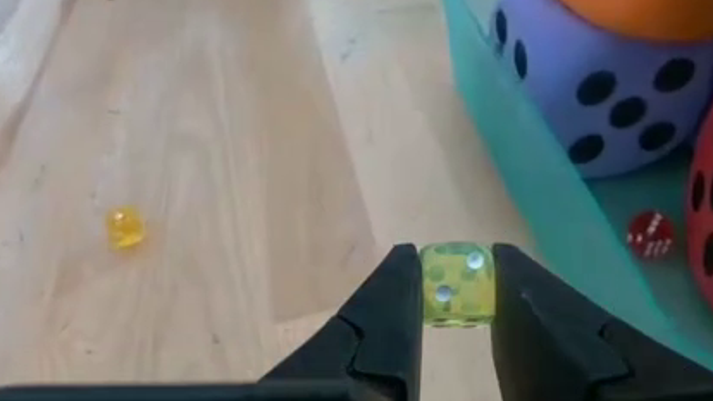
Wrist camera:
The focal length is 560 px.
What's the camera depth reading for the spot at (667,224), in centimeters?
That's 22.9 centimetres.
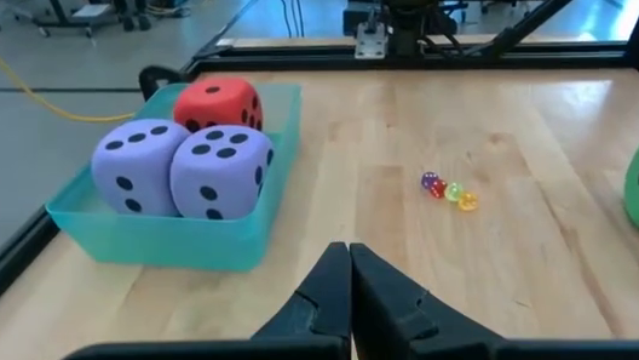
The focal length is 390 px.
What's the camera depth reading for the red die near (219,103), in centimeters?
That's 41.7 centimetres.
